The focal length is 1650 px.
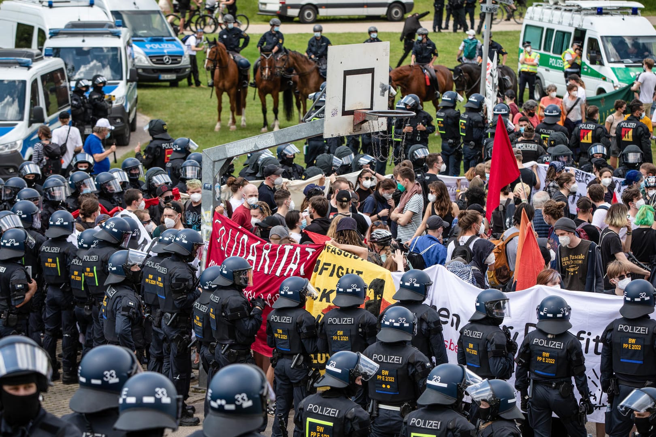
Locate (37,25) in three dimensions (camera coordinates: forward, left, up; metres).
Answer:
(46.12, 8.14, 5.41)

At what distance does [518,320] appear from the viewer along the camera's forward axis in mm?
16859

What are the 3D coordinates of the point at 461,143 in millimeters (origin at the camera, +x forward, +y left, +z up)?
(34219, -2773, 1561)

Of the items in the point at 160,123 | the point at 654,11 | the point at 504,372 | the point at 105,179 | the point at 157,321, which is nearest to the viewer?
the point at 504,372

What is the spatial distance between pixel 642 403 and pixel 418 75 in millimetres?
32564

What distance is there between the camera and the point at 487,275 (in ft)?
64.0

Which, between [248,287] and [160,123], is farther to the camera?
[160,123]

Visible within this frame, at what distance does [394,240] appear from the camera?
2114 cm

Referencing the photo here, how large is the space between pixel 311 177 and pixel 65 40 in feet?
52.6

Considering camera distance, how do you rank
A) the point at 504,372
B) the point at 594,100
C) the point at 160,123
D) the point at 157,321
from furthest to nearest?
the point at 594,100, the point at 160,123, the point at 157,321, the point at 504,372

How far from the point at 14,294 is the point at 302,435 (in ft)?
20.0

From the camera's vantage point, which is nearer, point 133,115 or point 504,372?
point 504,372

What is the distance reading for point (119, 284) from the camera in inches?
712

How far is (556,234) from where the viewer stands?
61.8 ft

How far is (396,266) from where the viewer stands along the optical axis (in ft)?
60.4

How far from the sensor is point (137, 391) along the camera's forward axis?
9.09 meters

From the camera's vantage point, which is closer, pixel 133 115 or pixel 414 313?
pixel 414 313

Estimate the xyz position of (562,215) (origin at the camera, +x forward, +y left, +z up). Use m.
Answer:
(19.98, -2.84, 0.04)

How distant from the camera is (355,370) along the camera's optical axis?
41.6 ft

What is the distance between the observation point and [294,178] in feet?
96.0

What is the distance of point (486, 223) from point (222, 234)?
378cm

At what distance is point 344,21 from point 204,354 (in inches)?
2165

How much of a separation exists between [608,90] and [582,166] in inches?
641
